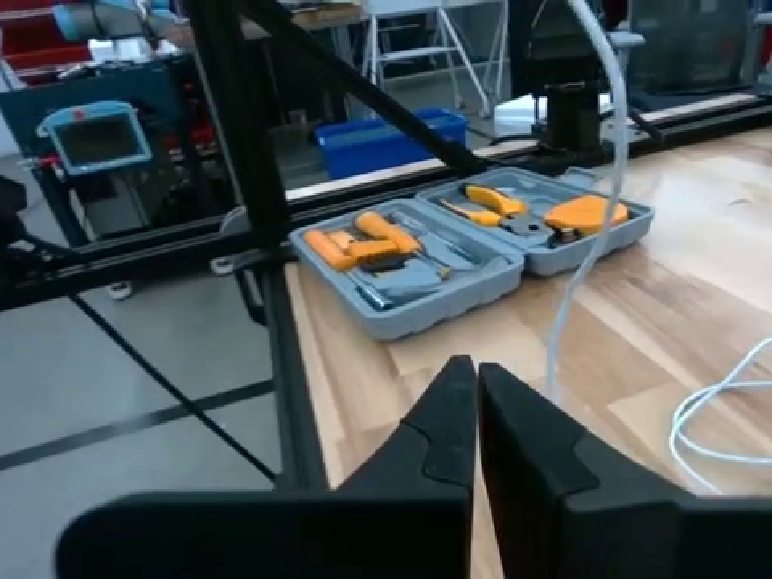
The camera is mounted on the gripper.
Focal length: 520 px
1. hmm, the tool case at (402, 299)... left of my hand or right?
left
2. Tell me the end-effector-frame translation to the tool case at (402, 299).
left by 1.1 inches; down by 2.8 inches; forward by 8.9 inches
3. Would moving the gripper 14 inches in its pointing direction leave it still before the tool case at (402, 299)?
no
